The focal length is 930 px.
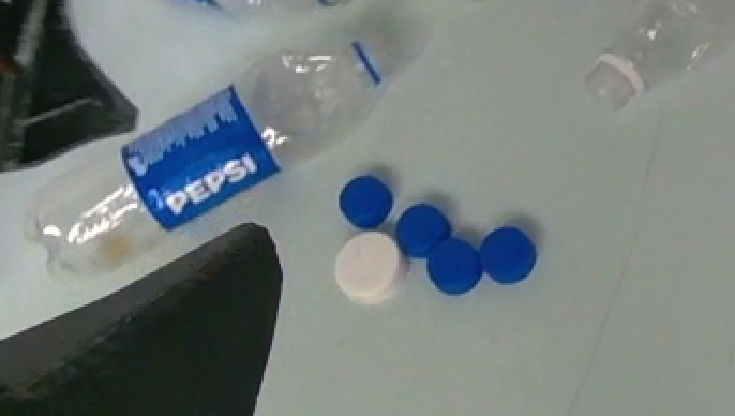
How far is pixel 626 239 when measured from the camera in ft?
1.61

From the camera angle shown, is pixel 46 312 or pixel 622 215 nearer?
pixel 622 215

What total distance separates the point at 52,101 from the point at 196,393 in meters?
0.34

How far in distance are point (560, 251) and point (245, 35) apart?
28.5cm

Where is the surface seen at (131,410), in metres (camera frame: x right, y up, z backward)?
(-0.024, -0.021, -0.107)

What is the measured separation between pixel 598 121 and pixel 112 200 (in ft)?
0.99

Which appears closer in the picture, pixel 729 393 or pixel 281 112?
pixel 729 393

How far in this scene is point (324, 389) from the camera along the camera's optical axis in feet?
1.72

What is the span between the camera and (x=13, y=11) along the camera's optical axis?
15.89 inches

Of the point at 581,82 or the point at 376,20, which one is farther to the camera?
the point at 376,20

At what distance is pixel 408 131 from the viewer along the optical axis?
0.57 metres

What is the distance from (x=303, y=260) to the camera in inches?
22.18

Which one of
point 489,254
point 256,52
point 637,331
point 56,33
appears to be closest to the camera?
point 56,33

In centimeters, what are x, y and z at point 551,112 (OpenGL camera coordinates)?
(11.1, 5.7, -54.4)

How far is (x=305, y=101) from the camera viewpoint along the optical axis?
600mm

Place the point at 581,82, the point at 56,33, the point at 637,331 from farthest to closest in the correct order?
the point at 581,82, the point at 637,331, the point at 56,33

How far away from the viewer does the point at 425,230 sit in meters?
0.53

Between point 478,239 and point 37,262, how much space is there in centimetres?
29.0

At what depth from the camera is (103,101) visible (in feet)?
1.52

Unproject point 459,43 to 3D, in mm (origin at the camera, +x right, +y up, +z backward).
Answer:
(60, 106, -591)

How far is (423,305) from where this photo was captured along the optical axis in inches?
20.56

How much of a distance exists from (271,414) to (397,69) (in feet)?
0.73

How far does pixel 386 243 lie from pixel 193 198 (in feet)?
0.39
